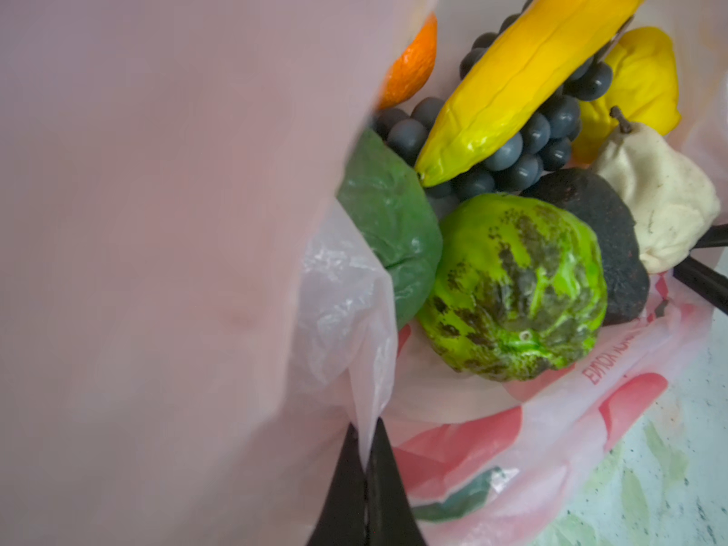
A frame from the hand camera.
Q: Would you say the pear at (659,198) sits under 10 inches away from the camera?
[A] No
[B] Yes
A: B
Q: Let me know the depth of the lime-green ball at (518,288).
[A] 6.8 inches
[B] 3.9 inches
[C] 11.6 inches
A: B
Q: Find the distance between the green fruit at (391,227) and the camera.
[A] 3.6 inches
[B] 1.7 inches
A: A
Q: What distance separates the lemon at (645,72) from the camera?
[A] 10.1 inches
[B] 26.7 inches
[C] 6.2 inches
[D] 16.4 inches
A: C
